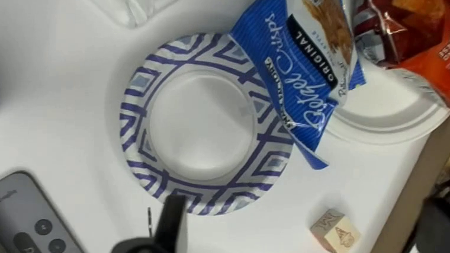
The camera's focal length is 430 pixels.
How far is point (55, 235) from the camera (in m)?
0.354
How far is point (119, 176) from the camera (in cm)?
37.2
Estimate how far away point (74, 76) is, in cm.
35.8
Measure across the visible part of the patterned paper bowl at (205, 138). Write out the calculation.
True size ≈ 14.4 cm
Edge pixels: (158, 50), (238, 208)
Size in pixels = √((238 − 158)² + (208 − 50)²) = 177 px
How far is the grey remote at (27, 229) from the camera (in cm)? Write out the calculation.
True size ≈ 4.6 cm
Edge pixels: (4, 245), (55, 211)
Size in pixels = √((55 − 4)² + (245 − 211)²) = 61 px
Distance = focal length × true size ÷ size in pixels = 430 × 4.6 ÷ 61 = 32.4 cm
